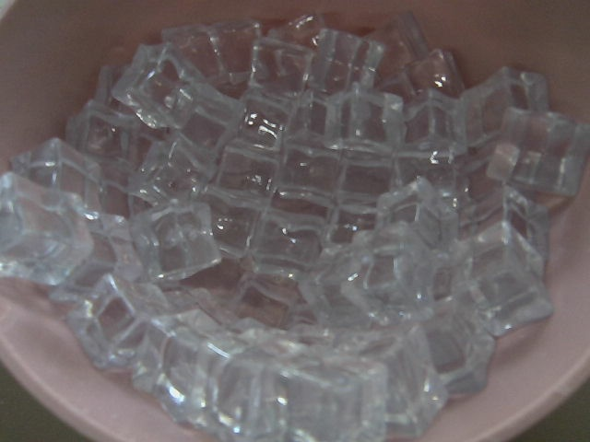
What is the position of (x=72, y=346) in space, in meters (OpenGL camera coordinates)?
(-0.061, -0.033, -0.116)

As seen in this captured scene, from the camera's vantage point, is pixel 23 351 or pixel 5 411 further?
pixel 5 411

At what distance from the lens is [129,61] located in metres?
0.172

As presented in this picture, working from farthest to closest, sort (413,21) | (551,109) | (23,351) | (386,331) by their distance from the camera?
(413,21) > (551,109) > (386,331) > (23,351)

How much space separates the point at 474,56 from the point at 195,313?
14.4 cm

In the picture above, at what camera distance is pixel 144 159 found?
165 mm

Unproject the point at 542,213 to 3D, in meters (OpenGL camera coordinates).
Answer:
(0.084, 0.004, -0.146)

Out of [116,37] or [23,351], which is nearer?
[23,351]

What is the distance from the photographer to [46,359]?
0.105 m

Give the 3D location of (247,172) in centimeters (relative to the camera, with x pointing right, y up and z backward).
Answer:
(-1.9, 2.0, -16.8)

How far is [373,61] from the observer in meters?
0.175

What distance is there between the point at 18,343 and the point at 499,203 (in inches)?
5.77

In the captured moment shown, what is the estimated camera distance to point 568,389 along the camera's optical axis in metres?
0.092

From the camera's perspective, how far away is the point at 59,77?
6.06 inches

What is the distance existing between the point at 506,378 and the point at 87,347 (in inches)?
4.35

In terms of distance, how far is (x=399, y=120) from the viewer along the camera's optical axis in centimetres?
16.7

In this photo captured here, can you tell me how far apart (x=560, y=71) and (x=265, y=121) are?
108 mm

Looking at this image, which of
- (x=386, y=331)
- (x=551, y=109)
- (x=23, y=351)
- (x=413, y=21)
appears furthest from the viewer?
(x=413, y=21)

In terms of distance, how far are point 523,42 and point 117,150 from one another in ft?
0.510

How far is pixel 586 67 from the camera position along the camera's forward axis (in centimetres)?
14.3

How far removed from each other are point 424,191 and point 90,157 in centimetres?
11.8

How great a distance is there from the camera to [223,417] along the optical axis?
104 mm
